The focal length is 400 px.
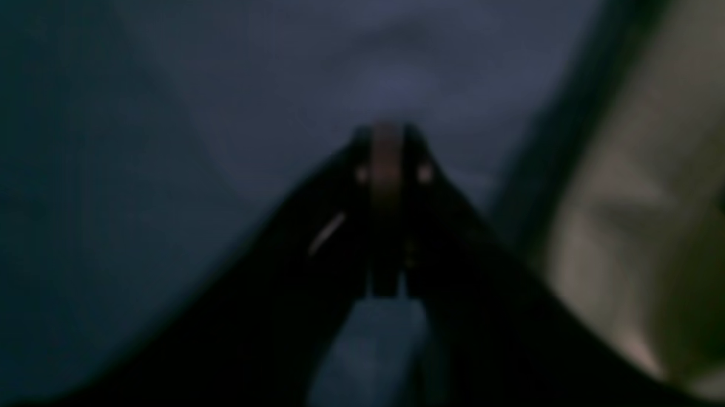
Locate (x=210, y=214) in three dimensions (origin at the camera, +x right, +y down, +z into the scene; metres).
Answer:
(-0.044, 0.003, 0.119)

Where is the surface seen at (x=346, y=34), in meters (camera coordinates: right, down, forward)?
(-0.005, -0.052, 0.122)

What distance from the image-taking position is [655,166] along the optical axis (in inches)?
5.42

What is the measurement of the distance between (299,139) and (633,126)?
4.54 inches

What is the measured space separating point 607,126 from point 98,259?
16.5 centimetres

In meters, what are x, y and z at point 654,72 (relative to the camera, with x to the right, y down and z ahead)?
(0.104, -0.047, 0.135)

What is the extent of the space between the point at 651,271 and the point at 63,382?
0.191 meters

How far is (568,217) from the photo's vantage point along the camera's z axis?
0.133 m

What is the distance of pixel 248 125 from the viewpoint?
119 mm

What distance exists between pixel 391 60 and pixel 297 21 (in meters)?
0.030

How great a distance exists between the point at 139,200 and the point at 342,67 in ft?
0.229

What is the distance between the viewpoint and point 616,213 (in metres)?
0.136

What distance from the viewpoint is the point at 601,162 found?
0.134 metres

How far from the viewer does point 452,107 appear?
12.9 centimetres

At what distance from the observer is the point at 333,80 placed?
122 millimetres

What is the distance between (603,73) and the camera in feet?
0.448

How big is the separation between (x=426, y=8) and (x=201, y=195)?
90 millimetres

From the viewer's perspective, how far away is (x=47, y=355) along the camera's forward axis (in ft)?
0.383
